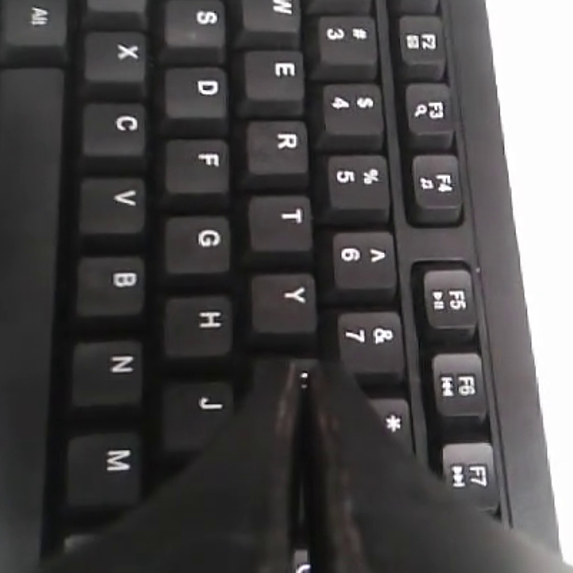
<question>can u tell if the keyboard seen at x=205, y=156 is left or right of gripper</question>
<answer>Left!</answer>
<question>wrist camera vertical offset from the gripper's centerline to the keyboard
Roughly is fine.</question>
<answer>Jog 4cm up.</answer>
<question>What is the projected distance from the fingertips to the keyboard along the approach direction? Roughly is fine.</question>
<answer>The keyboard is 6cm ahead.</answer>
